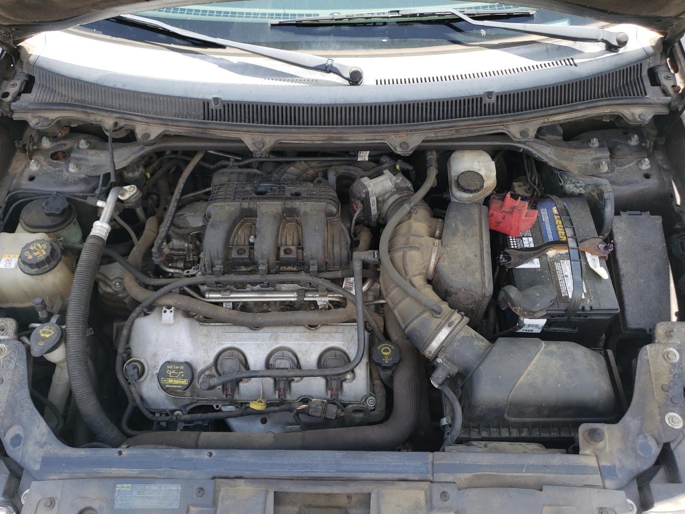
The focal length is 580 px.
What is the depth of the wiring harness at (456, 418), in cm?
107.0
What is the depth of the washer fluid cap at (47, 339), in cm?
111.0
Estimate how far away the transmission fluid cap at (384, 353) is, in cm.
117.7
